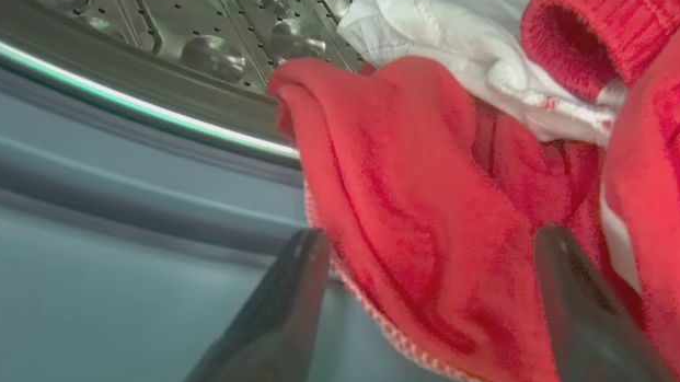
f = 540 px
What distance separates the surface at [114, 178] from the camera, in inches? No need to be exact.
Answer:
Roughly 6in.
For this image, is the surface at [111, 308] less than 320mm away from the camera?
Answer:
Yes.
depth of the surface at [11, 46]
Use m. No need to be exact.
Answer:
Roughly 0.15m.
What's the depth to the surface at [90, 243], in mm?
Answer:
Roughly 138mm.
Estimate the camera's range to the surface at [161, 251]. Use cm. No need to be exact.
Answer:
Roughly 14cm.
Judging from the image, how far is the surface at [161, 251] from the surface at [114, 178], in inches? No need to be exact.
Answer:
Roughly 1in.
